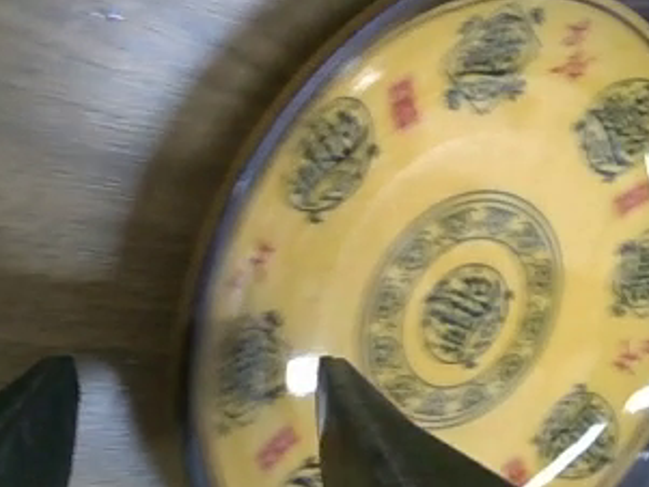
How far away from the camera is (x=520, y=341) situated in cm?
20.0

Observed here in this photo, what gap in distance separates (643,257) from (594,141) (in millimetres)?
36

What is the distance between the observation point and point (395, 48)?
15.4cm

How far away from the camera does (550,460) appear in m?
0.215

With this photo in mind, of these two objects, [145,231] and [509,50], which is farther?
[509,50]

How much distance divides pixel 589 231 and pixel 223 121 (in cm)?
9.5

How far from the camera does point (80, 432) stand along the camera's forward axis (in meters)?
0.151

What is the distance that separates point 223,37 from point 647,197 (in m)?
0.112

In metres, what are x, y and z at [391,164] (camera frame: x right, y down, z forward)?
(0.012, -0.015, 0.166)

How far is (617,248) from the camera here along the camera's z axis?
20.6 cm

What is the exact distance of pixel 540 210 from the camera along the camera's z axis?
7.50 inches

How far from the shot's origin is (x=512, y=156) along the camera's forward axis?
0.181 metres

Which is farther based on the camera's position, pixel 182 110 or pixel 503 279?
pixel 503 279

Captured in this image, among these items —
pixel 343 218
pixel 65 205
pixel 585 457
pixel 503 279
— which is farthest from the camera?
pixel 585 457

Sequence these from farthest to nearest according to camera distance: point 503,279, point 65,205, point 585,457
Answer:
point 585,457 → point 503,279 → point 65,205

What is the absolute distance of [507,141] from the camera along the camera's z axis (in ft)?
0.588

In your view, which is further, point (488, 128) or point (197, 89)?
point (488, 128)

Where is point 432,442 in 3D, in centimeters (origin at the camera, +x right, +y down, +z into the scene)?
(1.3, 2.5, 10.5)

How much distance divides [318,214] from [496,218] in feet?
0.150

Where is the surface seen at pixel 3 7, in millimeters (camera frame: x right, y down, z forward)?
(-49, -36, 125)

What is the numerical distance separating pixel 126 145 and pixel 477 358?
96mm

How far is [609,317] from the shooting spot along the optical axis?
0.692ft
